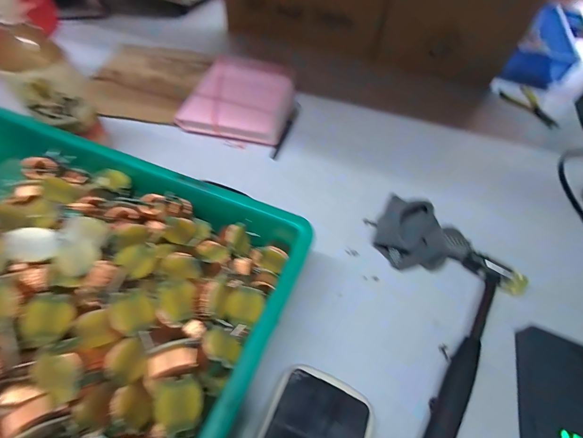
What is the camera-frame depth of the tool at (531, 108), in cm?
55.6
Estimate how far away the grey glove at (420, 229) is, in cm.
34.2
